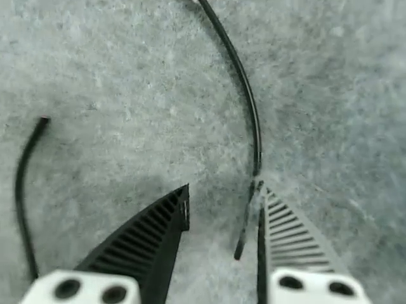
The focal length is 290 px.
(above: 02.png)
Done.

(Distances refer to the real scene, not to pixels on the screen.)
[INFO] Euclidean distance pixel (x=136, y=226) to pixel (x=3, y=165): 11.4 cm
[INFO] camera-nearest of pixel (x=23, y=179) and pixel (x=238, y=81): Pixel (x=238, y=81)
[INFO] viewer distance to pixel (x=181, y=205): 12.0 cm
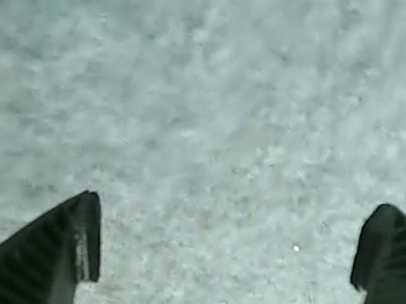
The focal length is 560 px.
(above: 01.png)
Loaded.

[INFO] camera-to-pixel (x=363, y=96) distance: 20.4 cm
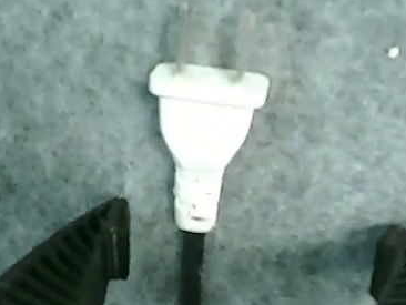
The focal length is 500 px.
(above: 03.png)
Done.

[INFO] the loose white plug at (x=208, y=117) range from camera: 11.3 cm
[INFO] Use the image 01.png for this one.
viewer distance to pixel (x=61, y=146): 19.3 cm
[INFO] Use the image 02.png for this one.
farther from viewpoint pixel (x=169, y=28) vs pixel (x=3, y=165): Pixel (x=3, y=165)
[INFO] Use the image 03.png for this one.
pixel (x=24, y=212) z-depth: 13.4 cm
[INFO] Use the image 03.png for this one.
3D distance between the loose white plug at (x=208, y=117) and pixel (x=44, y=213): 5.3 cm
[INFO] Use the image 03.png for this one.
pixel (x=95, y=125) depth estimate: 12.2 cm
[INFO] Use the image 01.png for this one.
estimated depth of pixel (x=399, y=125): 20.9 cm
